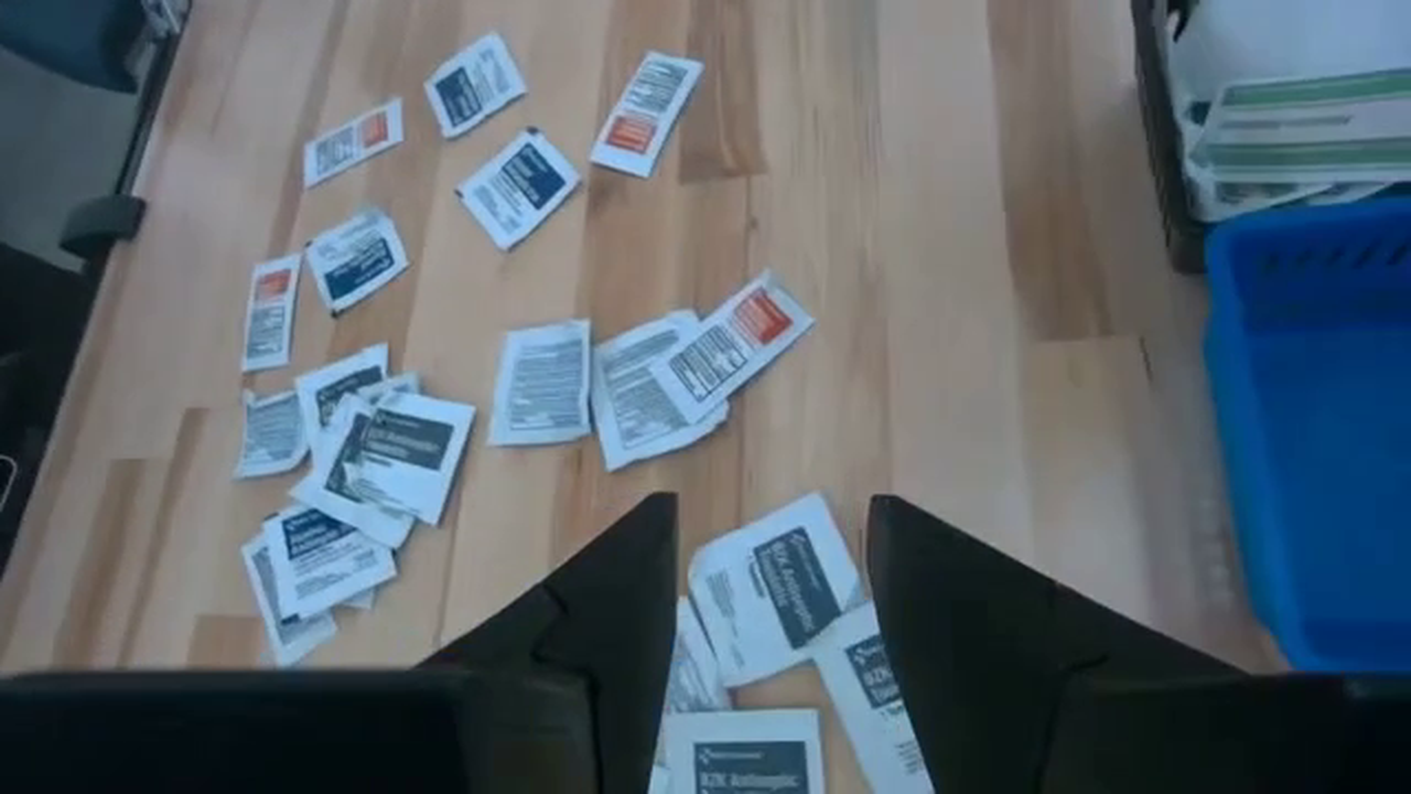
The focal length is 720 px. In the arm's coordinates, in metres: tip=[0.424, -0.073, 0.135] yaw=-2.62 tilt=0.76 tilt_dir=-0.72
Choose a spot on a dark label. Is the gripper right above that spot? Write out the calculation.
Dark label: pixel (790, 572)
Spot straight below the gripper: (863, 600)
Offset right in the image ~ -0.025 m
Offset up in the image ~ 0.009 m
Image right, in the arm's axes = (cos(yaw), sin(yaw)) = (cos(-2.62), sin(-2.62)) = (-0.867, -0.498)
Image up, in the arm's axes = (-sin(yaw), cos(yaw)) = (0.498, -0.867)
Move = offset right * image right + offset up * image up = -0.025 * (-0.867, -0.498) + 0.009 * (0.498, -0.867) = (0.026, 0.005) m
Goal = tip + move = (0.424, -0.073) + (0.026, 0.005) = (0.450, -0.068) m
Length of the move = sqrt(0.026**2 + 0.005**2) = 0.026 m
Lined up (within 0.02 m)? 0.026 >= 0.02, so no
